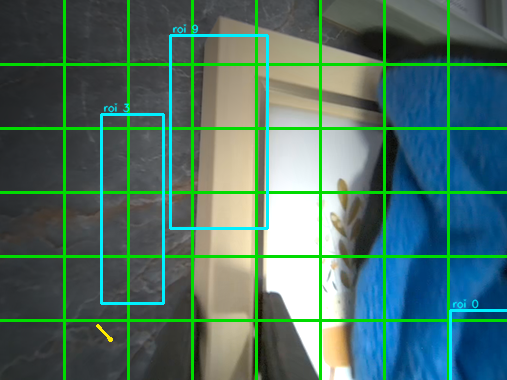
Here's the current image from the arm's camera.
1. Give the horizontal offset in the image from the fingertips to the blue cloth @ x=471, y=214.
84 millimetres right
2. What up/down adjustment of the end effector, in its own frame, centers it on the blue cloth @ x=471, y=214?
34 millimetres up
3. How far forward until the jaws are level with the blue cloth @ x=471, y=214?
7 millimetres
